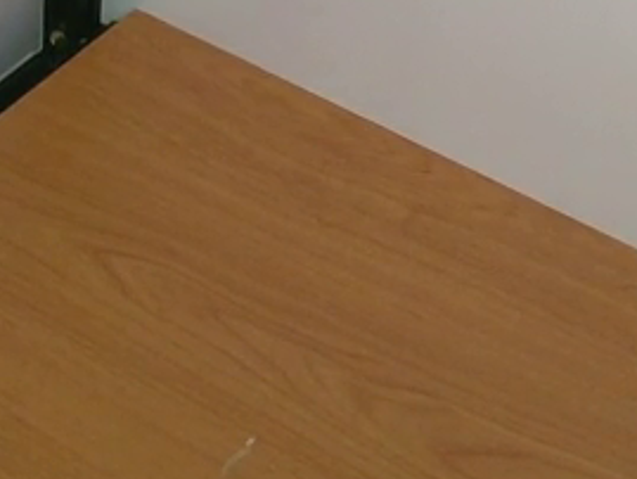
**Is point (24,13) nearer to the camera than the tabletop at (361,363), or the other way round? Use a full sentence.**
From the camera's viewpoint, the closer of the tabletop at (361,363) and point (24,13) is the tabletop at (361,363).

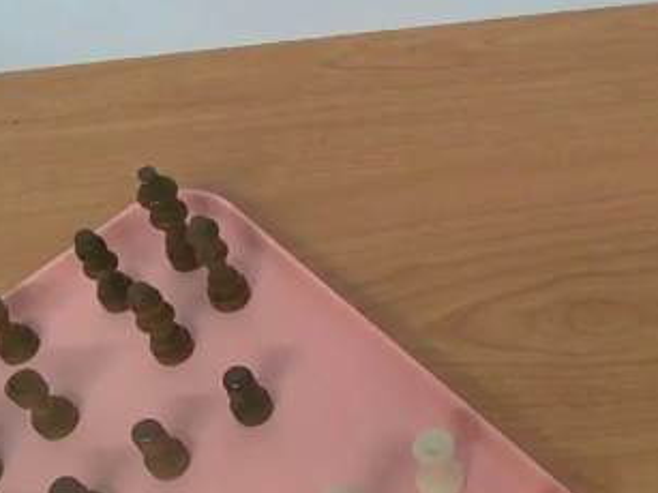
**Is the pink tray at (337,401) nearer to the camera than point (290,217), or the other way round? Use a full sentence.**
From the camera's viewpoint, the closer of point (290,217) and the pink tray at (337,401) is the pink tray at (337,401).

